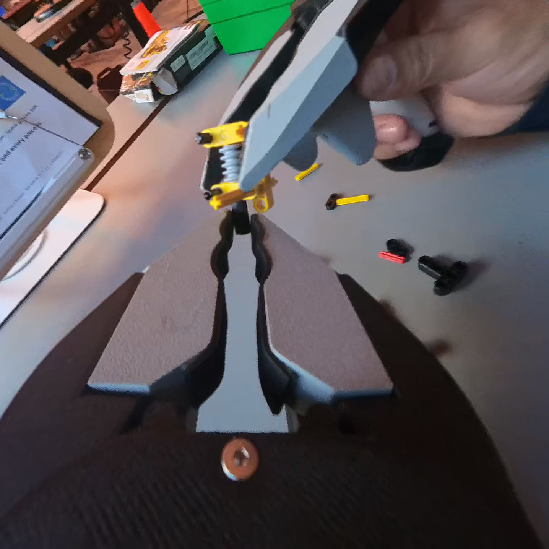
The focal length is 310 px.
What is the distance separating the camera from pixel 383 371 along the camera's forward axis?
0.07 metres

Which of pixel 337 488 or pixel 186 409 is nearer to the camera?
pixel 337 488

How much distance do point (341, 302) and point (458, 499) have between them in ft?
0.15

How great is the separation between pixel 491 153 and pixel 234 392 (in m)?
0.25

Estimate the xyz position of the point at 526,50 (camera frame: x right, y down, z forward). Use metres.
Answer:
(0.109, -0.099, 0.137)

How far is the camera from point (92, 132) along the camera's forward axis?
0.988ft

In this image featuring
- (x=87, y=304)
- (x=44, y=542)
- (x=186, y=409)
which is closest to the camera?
(x=44, y=542)

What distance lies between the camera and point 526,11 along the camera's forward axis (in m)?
0.13

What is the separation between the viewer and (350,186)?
0.26 m

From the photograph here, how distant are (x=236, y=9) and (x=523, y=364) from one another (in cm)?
50.9

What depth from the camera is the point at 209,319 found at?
0.261ft

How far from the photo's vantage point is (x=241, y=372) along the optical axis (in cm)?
20.8

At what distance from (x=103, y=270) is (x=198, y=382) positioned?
0.925 ft

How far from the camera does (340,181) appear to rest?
0.27m

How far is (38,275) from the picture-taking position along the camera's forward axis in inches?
12.81

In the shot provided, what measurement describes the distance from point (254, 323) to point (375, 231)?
11.1cm

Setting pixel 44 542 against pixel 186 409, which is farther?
pixel 186 409

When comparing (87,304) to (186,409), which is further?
(87,304)

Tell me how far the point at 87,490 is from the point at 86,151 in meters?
0.33

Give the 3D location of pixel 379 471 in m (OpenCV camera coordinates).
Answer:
(0.016, 0.030, 0.054)

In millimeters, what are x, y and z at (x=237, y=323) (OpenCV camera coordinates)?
(-28, 34, 227)

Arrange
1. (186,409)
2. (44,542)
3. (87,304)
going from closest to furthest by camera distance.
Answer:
(44,542) → (186,409) → (87,304)

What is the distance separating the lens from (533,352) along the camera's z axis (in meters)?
0.17
